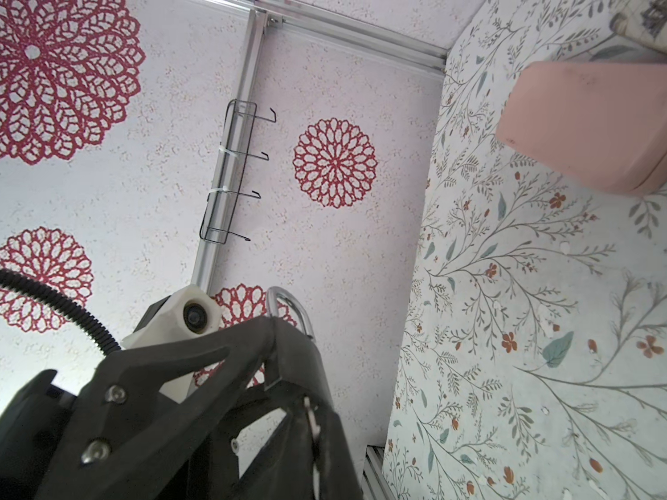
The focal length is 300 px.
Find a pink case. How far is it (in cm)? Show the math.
Pixel: (611, 123)
Edge pixels: (610, 192), (612, 63)
Size in pixels = sqrt((612 - 610)**2 + (192 - 63)**2) = 129 px
True size ~ 8.3 cm
Distance = focal length * true size / size in pixels = 300 * 8.3 / 129 = 19.3 cm
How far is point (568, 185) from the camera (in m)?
0.253
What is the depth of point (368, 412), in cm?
57.9
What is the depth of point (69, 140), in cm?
53.6
